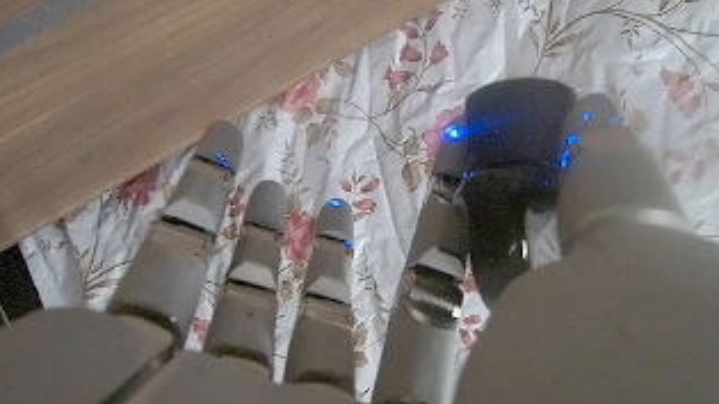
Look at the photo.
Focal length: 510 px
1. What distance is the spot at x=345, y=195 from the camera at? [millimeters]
Approximately 568 millimeters
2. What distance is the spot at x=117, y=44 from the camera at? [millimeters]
Approximately 390 millimeters
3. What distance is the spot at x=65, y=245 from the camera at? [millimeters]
Approximately 606 millimeters
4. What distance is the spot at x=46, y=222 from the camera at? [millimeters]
Approximately 571 millimeters
